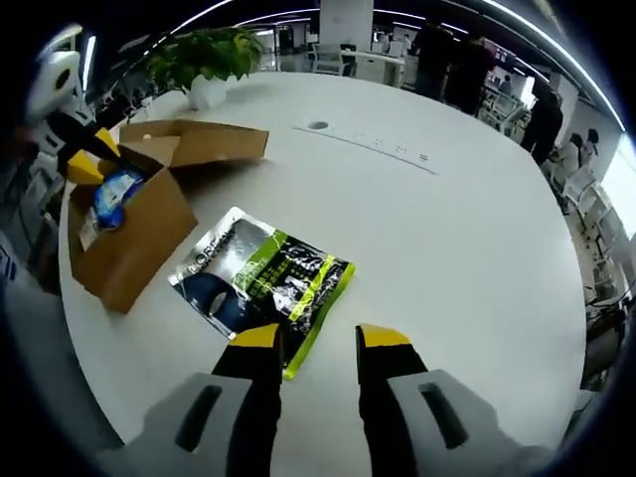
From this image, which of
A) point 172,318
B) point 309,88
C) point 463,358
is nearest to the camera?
point 463,358

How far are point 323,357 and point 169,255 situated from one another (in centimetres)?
20.1

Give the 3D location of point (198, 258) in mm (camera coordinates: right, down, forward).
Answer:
(-129, 26, 197)

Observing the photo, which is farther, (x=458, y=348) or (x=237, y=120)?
(x=237, y=120)

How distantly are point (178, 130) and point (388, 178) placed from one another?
0.46 meters

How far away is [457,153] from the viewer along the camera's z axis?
0.35 metres

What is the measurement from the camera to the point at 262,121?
40.5 cm

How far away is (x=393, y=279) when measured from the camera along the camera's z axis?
18.9 centimetres

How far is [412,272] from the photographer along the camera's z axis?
19.2cm

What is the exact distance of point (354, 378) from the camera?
0.447ft

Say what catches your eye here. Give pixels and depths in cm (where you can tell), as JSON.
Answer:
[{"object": "blue soft packet", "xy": [119, 194]}, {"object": "potted plant", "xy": [204, 55]}, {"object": "brown cardboard shoe box", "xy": [129, 238]}, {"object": "round white table", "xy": [447, 229], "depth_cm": 22.6}]

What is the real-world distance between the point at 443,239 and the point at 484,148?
418mm

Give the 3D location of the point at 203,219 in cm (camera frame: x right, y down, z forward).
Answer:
(-14.4, -2.0, 23.4)

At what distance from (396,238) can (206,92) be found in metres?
0.69

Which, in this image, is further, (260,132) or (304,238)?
(260,132)

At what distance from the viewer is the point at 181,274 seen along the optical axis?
0.608 feet

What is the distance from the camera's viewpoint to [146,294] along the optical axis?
170 millimetres

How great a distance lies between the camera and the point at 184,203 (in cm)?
19.6
